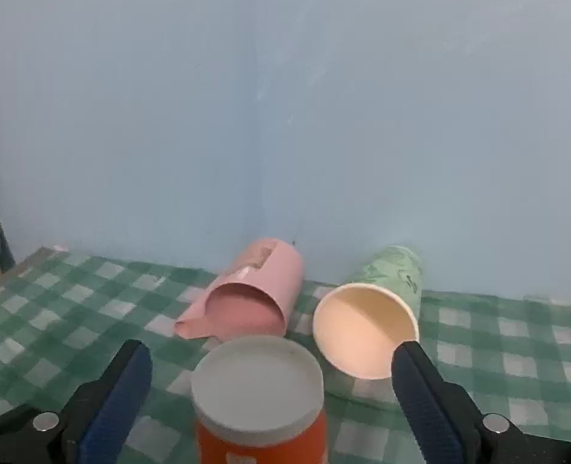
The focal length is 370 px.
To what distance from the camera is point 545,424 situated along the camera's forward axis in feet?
0.711

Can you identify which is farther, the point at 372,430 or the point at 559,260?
the point at 559,260

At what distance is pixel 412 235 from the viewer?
1.227ft

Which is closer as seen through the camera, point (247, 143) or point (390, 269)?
point (390, 269)

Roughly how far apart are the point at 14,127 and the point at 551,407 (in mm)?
742

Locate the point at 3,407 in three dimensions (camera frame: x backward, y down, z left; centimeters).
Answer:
(-22.7, 14.9, 24.3)

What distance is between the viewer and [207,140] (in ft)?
1.268

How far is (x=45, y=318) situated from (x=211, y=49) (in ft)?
1.117

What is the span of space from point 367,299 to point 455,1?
28.5 cm

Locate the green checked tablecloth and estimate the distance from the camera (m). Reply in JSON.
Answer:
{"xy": [530, 360], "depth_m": 0.285}

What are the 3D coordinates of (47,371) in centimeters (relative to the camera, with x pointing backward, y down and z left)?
(-27.6, 12.6, 21.9)

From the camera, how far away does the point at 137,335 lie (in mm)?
333

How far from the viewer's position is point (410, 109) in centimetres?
32.6

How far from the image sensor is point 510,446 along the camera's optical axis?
6.0cm

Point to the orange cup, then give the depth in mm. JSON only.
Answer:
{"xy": [263, 439], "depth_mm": 130}

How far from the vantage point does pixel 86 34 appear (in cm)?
36.4

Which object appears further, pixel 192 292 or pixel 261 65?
pixel 192 292

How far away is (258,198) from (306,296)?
4.58 inches

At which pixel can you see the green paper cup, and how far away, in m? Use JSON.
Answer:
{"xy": [369, 324], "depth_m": 0.333}

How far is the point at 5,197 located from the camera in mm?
507
